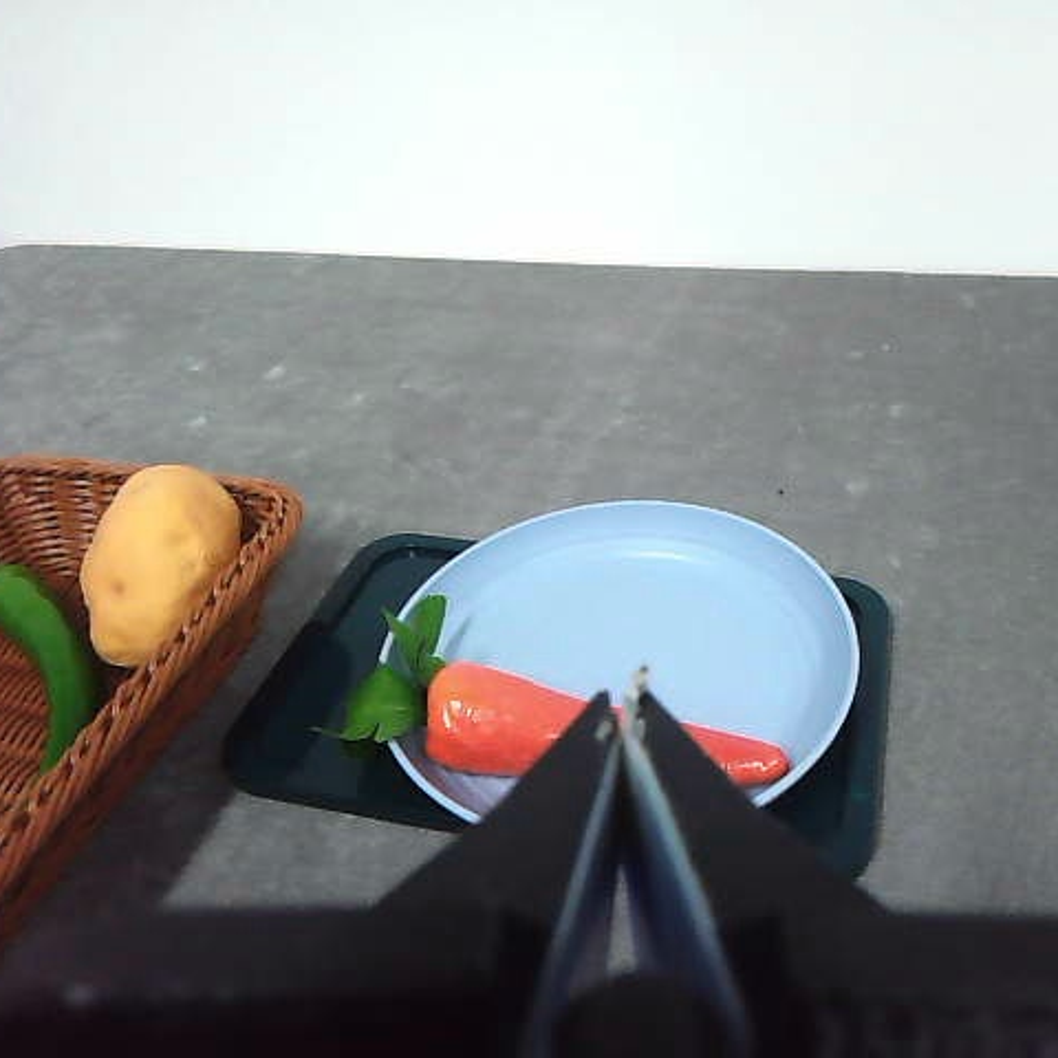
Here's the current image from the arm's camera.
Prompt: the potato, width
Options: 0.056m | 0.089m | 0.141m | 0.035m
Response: 0.056m

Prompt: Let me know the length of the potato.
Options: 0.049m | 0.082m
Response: 0.082m

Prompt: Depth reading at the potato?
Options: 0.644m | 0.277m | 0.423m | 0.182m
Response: 0.423m

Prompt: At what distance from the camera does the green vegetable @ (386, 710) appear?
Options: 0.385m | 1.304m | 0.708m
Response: 0.385m

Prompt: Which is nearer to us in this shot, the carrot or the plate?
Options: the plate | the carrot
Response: the carrot

